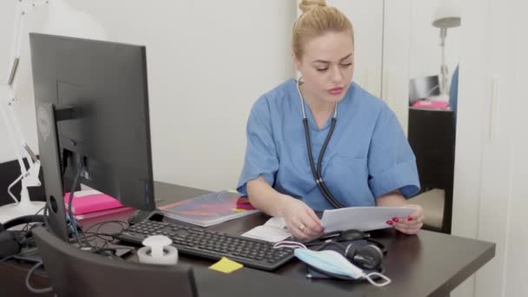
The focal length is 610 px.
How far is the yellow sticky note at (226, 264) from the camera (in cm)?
117.3
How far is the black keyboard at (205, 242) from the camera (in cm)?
129.2
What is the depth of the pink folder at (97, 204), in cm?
167.3
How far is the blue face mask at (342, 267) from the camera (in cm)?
112.0
